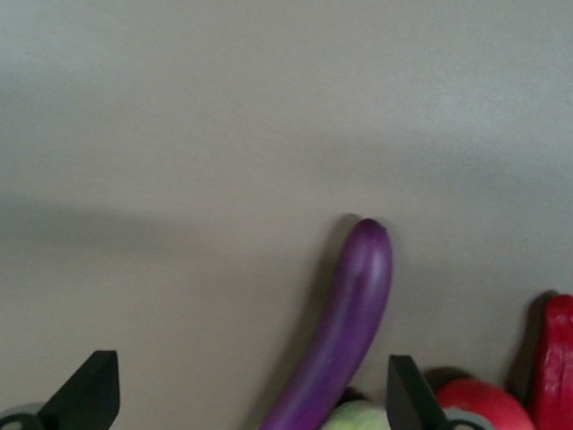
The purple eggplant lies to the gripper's right.
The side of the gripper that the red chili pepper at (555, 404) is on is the right.
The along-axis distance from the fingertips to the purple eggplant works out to 13.6 centimetres.
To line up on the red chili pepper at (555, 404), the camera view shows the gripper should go down.
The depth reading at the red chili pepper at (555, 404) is 34.4 centimetres.
